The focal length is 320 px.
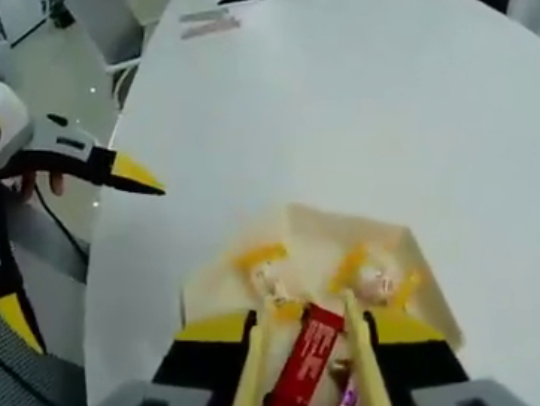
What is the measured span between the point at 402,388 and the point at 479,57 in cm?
71.0

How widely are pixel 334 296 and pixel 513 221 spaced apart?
0.737 ft

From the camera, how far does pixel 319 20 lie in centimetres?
66.2

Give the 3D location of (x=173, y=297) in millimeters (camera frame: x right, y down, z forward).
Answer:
(-91, 89, 275)

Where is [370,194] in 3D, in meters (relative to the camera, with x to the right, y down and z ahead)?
(0.108, -0.008, 0.324)

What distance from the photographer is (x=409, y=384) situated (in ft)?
0.211

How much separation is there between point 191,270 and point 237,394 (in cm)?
23.8

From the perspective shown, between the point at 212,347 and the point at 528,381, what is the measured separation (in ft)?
0.922

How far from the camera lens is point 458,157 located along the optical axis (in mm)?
342

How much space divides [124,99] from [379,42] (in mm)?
1068

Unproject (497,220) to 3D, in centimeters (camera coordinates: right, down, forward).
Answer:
(24.8, 2.5, 27.9)

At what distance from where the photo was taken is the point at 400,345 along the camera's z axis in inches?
3.13

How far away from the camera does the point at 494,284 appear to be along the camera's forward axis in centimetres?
23.8

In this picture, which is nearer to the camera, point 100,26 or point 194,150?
point 194,150

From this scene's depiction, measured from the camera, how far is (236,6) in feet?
2.586

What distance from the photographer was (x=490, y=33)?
1.996 feet

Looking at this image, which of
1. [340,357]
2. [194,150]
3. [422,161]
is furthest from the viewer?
[194,150]

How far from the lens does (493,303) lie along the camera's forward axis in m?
0.227

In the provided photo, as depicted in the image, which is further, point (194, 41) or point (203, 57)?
point (194, 41)

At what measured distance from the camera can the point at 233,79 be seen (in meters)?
0.499

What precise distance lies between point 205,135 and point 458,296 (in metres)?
0.359

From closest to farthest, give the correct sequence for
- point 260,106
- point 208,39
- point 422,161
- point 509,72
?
point 422,161 < point 260,106 < point 509,72 < point 208,39

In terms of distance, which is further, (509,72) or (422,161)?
(509,72)
